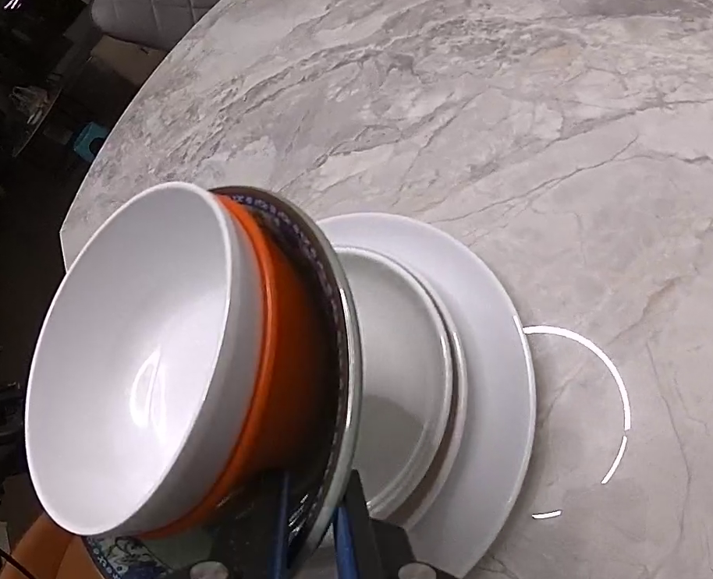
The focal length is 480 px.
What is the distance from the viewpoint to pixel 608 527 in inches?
6.48

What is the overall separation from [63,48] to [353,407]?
521.8cm

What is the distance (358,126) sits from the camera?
342 millimetres

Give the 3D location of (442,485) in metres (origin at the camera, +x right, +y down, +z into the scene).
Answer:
(0.037, 0.079, 0.181)

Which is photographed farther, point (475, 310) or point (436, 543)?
point (475, 310)

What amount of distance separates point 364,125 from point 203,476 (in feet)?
0.959

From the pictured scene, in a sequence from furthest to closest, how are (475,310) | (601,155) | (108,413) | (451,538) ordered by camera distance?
(601,155)
(475,310)
(451,538)
(108,413)

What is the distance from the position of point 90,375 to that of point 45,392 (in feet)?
0.063

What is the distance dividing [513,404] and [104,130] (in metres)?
3.320

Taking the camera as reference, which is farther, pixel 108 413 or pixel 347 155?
pixel 347 155

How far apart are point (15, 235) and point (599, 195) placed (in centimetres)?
414.3

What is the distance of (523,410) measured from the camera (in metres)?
0.182

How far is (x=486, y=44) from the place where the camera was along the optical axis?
0.316 meters

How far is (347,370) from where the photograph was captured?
11.0cm

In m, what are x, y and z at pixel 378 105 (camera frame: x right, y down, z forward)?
(0.019, -0.139, 0.342)

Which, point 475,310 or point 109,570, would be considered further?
point 475,310

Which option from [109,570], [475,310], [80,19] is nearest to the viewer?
[109,570]

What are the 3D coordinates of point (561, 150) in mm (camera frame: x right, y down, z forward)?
(119, -83, 251)

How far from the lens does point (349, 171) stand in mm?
326

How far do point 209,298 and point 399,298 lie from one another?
9.6 centimetres

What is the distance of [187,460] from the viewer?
0.098m

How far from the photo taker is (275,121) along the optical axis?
0.400 metres

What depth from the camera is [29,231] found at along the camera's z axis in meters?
2.999
